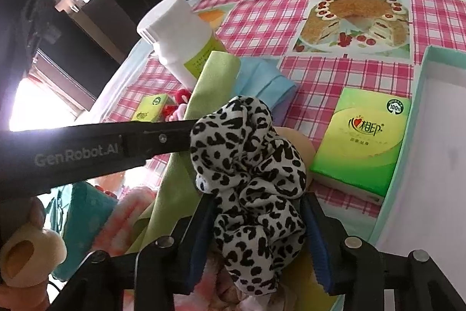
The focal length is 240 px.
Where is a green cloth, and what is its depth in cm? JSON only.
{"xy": [178, 196], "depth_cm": 12.9}
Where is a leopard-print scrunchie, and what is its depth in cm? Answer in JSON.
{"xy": [250, 168], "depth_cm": 11.6}
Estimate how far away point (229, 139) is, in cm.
11.2
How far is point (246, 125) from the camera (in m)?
0.116
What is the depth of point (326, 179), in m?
0.124
